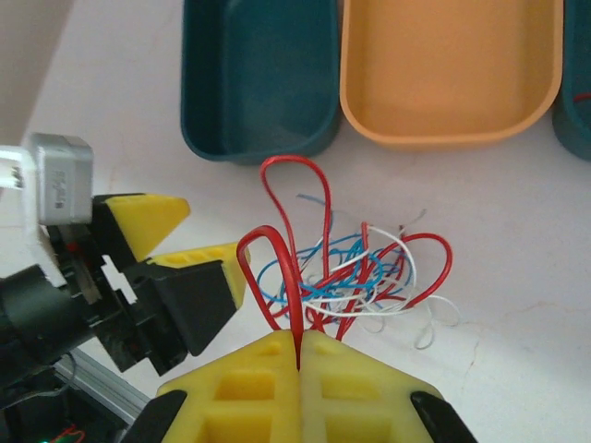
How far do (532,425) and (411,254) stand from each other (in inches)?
6.60

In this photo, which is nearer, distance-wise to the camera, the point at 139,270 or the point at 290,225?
the point at 139,270

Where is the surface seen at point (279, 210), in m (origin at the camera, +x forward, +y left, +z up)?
(0.388, 0.015, 0.011)

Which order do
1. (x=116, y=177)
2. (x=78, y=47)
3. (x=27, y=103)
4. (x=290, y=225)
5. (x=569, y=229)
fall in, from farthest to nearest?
(x=27, y=103)
(x=78, y=47)
(x=116, y=177)
(x=290, y=225)
(x=569, y=229)

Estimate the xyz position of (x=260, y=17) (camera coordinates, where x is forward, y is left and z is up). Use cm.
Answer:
(42.3, 3.9, 23.9)

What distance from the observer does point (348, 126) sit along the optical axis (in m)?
0.38

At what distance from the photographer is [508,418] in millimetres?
301

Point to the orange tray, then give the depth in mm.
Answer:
(443,140), 283 mm

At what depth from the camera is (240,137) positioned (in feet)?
1.36

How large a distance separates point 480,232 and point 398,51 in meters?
0.20

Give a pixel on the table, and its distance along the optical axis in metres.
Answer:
[517, 232], 0.314 metres

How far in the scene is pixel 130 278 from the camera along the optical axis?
0.607 ft

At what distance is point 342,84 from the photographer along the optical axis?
31.4cm

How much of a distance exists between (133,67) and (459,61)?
0.40 metres

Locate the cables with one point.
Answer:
[360, 278]

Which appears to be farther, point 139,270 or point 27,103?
point 27,103

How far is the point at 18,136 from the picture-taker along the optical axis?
58.9 cm

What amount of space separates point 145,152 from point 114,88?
0.12 metres

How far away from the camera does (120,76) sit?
0.49 m

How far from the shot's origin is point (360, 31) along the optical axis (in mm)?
353
